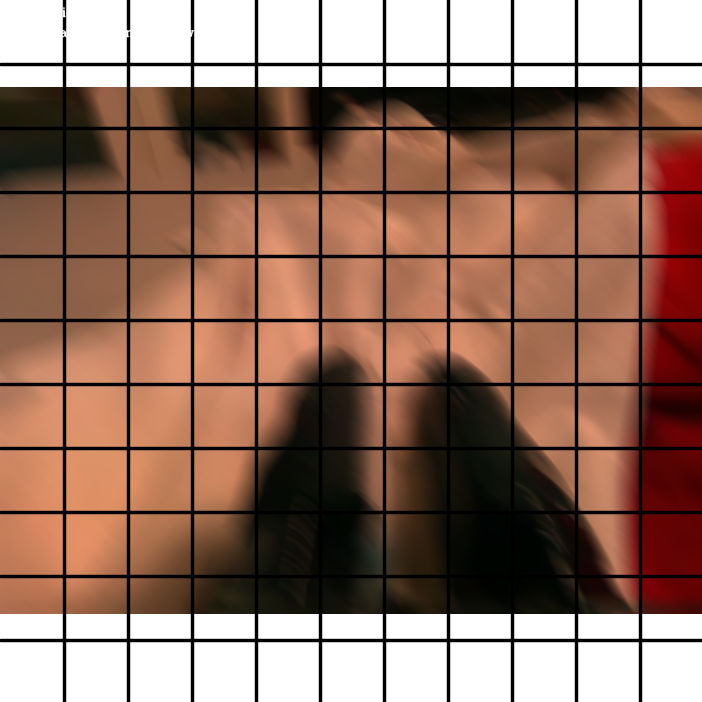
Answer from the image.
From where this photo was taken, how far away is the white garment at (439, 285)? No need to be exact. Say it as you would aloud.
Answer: thirteen centimetres
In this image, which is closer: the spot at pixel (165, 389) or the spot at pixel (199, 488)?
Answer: the spot at pixel (199, 488)
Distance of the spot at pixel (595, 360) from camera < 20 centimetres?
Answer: yes
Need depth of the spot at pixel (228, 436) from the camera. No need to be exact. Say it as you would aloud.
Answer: ten centimetres
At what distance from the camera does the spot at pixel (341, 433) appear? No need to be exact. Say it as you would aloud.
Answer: seven centimetres
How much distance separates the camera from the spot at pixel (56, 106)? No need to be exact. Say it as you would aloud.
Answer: eighty-three centimetres
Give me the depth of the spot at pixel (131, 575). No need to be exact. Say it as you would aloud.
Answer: seven centimetres
